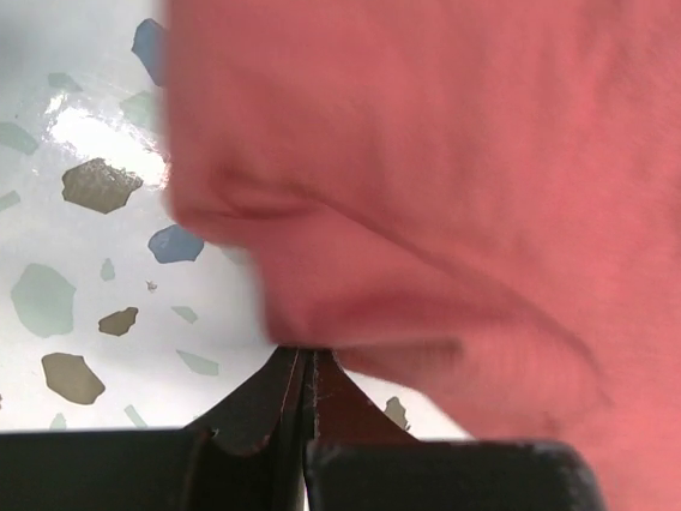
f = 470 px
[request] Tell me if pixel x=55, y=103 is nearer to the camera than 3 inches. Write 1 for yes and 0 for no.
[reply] 0
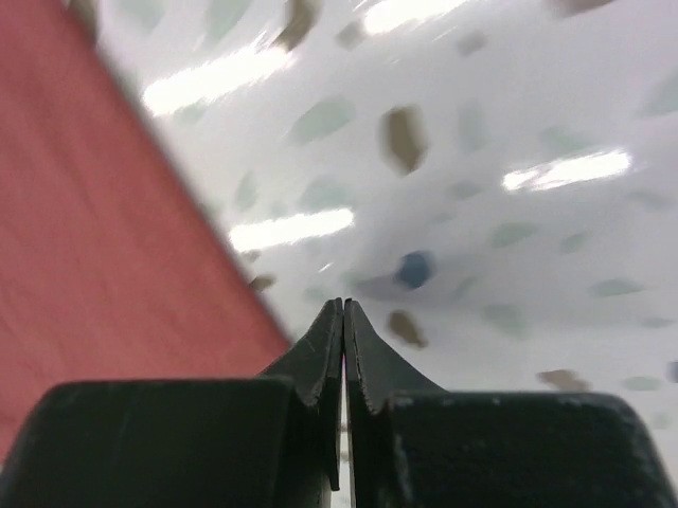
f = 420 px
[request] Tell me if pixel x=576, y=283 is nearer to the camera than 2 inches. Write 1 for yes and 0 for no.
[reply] 0
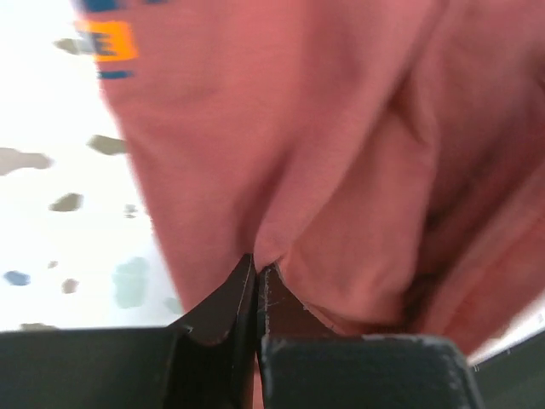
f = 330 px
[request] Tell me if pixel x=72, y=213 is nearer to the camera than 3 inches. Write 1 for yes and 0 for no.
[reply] 0
